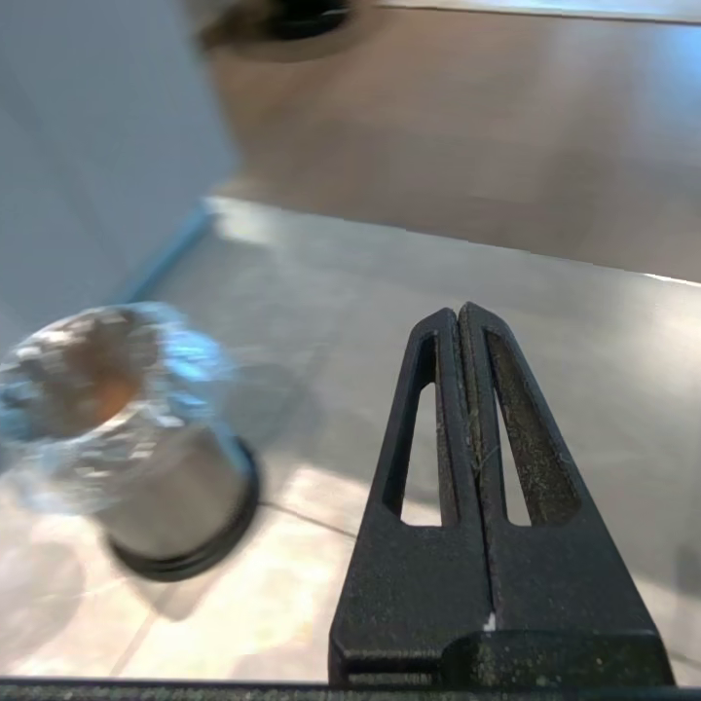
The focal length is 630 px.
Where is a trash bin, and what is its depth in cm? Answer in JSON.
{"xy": [130, 459], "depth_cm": 60.4}
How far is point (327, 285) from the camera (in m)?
1.11
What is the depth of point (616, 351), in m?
0.93
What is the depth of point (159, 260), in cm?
114.4
